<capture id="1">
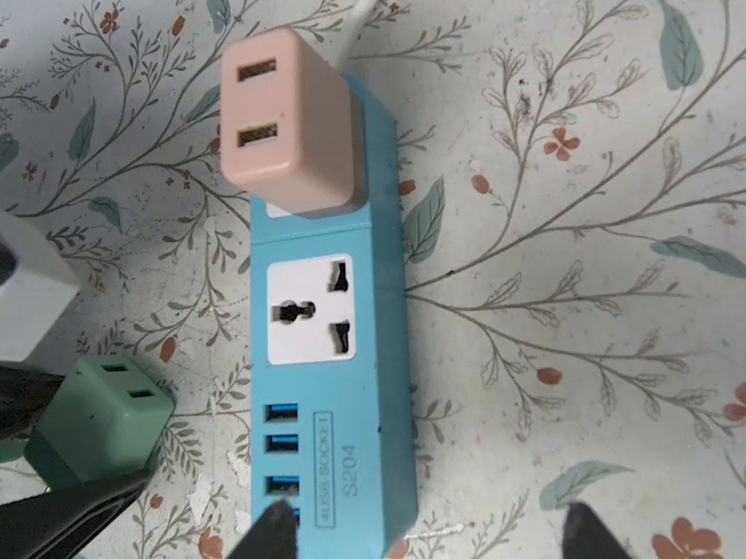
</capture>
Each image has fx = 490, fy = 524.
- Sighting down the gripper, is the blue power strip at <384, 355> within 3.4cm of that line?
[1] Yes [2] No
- [1] Yes
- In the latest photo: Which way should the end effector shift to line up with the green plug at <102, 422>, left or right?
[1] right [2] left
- [2] left
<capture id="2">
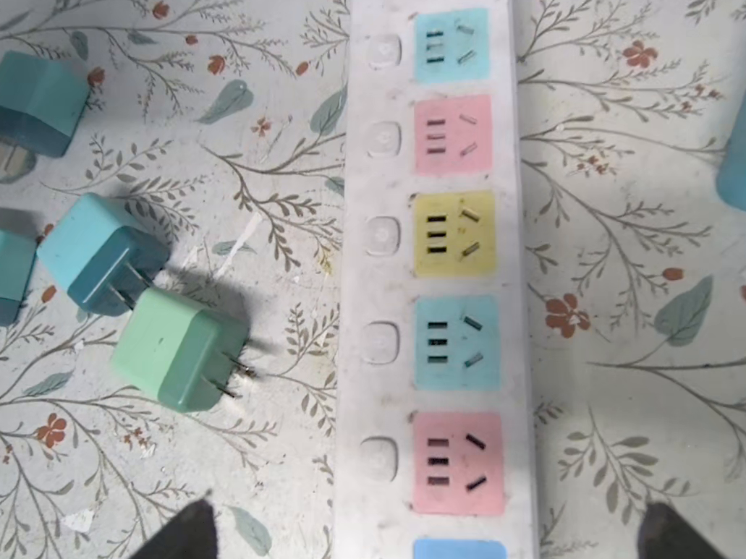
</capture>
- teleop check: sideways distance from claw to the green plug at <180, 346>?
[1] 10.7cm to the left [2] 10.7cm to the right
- [1] 10.7cm to the left
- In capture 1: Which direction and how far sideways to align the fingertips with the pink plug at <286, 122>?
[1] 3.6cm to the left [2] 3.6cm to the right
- [1] 3.6cm to the left
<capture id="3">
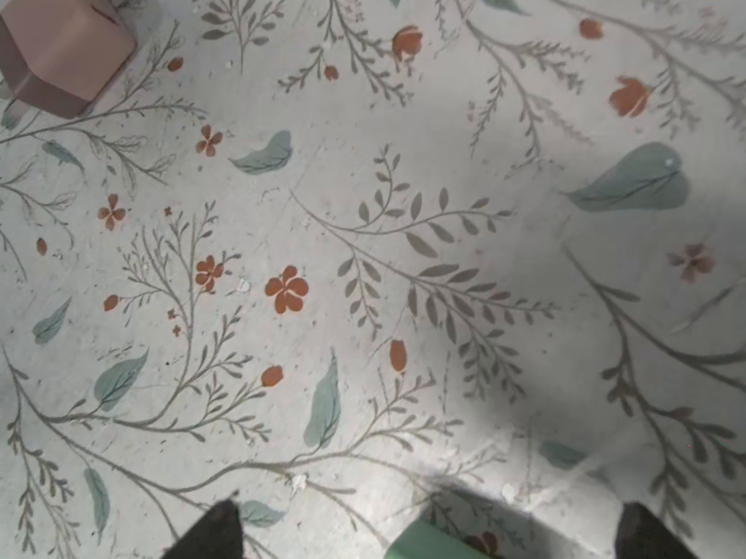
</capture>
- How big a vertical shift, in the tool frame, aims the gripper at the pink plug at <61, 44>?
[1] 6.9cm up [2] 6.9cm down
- [1] 6.9cm up
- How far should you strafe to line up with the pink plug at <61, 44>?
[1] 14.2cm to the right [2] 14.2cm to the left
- [2] 14.2cm to the left
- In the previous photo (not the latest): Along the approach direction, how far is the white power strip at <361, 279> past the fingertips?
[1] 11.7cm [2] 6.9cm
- [1] 11.7cm
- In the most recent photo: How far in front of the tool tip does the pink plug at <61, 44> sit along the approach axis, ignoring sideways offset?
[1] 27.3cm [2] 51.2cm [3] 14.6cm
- [3] 14.6cm
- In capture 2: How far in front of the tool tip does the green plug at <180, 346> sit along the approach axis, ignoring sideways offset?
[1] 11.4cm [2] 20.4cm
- [1] 11.4cm
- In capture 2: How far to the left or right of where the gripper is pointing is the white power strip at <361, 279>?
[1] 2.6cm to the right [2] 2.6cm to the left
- [2] 2.6cm to the left
